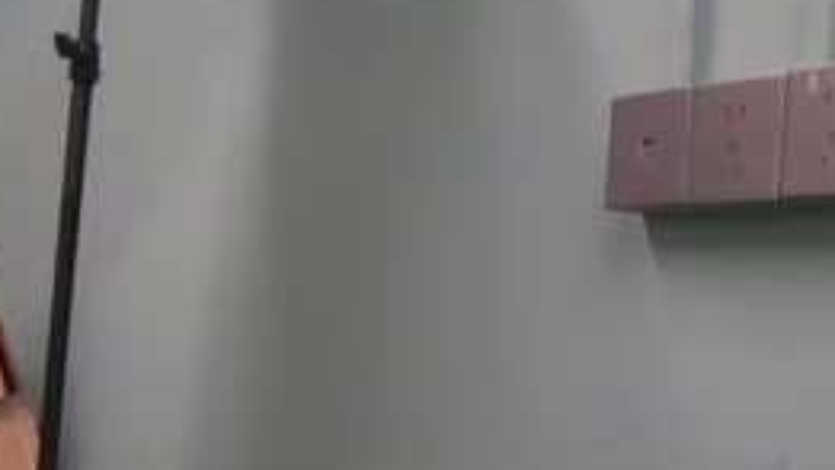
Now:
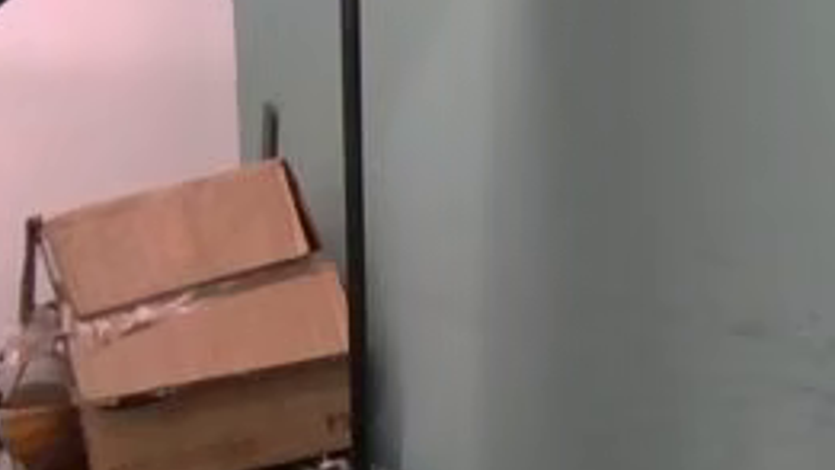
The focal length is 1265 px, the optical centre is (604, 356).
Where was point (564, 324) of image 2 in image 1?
out of view
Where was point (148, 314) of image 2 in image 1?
out of view
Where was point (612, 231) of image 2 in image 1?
[320, 411]
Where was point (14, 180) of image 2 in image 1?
out of view
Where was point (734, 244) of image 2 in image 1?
[435, 438]
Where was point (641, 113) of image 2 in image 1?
[358, 301]
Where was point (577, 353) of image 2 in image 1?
out of view
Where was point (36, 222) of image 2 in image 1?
out of view
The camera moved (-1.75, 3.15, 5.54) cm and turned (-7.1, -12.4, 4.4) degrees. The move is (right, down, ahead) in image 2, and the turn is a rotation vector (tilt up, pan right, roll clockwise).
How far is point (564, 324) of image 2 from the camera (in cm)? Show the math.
Match in image 1: out of view, so can't triangulate
Depth ≈ 144.7 cm
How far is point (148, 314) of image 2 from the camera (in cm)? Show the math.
Match in image 1: out of view, so can't triangulate
Depth ≈ 182.4 cm
